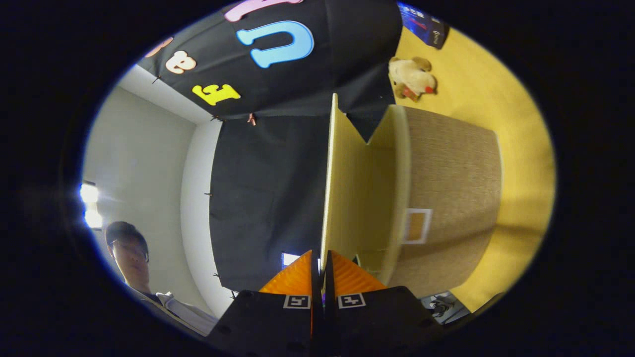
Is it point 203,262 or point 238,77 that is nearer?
point 238,77

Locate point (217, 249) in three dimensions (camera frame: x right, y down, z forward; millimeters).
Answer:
(-1003, 702, 1195)

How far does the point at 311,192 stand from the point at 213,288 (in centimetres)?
191.6

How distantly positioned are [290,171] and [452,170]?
1021 millimetres

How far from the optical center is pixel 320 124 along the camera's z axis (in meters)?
1.061

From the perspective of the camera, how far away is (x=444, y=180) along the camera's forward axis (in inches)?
4.99

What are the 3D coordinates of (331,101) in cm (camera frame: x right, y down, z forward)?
(6.1, -64.8, 97.5)

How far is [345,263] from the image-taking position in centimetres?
11.1

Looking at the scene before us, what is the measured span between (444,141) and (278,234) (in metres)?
1.127

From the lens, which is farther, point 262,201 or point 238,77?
point 262,201

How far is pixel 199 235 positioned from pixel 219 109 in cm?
146.8

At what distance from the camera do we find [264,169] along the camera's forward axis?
1.137 meters

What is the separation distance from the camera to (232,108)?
1104 mm

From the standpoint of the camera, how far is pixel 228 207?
1186mm

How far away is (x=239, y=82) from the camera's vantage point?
2.409 feet

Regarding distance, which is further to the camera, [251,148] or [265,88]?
[251,148]

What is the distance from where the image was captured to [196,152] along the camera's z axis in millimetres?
1445

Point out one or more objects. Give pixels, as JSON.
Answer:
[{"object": "lit lamp", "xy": [89, 203]}, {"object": "yellow floor", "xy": [521, 163]}, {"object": "lid", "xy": [342, 198]}, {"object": "person", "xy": [132, 253]}, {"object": "pale wall", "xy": [139, 149]}]
